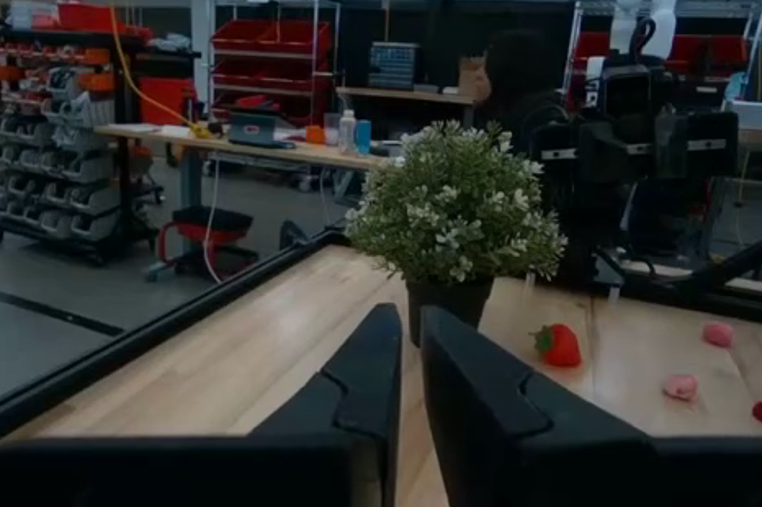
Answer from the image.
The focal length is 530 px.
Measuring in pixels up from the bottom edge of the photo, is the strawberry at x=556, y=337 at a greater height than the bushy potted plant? No
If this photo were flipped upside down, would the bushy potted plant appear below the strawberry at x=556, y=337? Yes
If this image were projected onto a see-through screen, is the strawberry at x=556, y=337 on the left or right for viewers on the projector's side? Right
